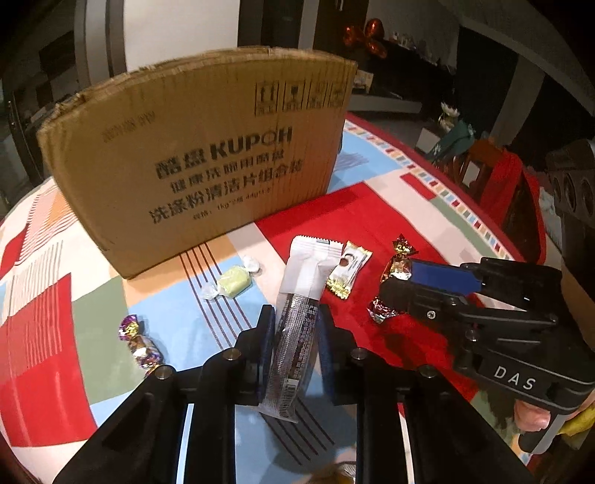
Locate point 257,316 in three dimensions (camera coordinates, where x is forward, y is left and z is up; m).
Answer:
(0.164, 0.028, -0.047)

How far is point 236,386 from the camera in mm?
68

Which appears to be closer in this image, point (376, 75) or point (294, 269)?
point (294, 269)

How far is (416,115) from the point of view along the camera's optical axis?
2681 mm

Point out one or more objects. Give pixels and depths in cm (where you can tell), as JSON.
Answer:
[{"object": "purple foil candy", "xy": [141, 346], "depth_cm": 12.3}, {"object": "red-backed chair", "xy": [510, 193]}, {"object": "green candy", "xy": [232, 284], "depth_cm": 16.8}, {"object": "long clear-and-white snack packet", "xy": [301, 298]}, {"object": "large cardboard box", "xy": [200, 175], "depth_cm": 14.1}, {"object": "white-and-gold sachet", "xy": [348, 273], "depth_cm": 18.3}]

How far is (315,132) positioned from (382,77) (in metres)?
2.996

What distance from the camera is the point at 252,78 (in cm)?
10.6

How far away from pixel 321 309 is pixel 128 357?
0.499ft

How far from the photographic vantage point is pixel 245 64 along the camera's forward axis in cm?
9.6

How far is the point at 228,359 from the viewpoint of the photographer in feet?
0.245

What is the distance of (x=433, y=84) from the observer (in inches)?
93.44

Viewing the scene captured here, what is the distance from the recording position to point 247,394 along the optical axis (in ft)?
0.216

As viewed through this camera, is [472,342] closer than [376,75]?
Yes

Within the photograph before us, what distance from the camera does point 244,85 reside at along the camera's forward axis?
0.107 m

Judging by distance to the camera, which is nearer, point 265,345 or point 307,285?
point 265,345

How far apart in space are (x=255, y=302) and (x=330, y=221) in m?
0.113

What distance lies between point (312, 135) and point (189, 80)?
111 mm

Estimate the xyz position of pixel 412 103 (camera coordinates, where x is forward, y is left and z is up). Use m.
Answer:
(2.395, -1.656, 2.101)
